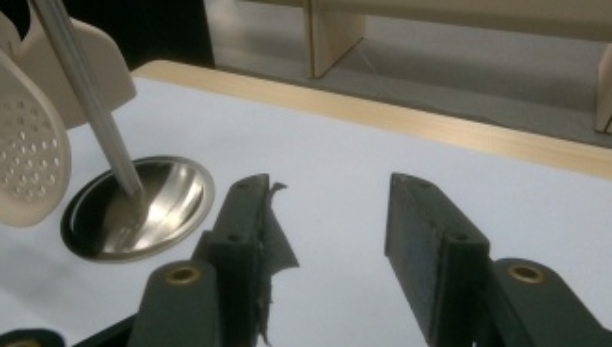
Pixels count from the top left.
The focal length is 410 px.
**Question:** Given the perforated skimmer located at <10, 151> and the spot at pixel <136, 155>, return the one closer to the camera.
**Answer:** The perforated skimmer located at <10, 151>

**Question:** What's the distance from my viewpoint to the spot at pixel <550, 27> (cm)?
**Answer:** About 144.5 cm

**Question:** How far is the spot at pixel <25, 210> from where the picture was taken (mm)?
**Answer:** About 284 mm

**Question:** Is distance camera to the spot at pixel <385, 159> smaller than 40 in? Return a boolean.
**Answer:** True

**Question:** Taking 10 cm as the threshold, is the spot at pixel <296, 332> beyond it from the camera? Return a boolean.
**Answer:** True

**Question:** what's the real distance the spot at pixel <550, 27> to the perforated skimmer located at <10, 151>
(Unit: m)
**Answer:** About 1.645 m

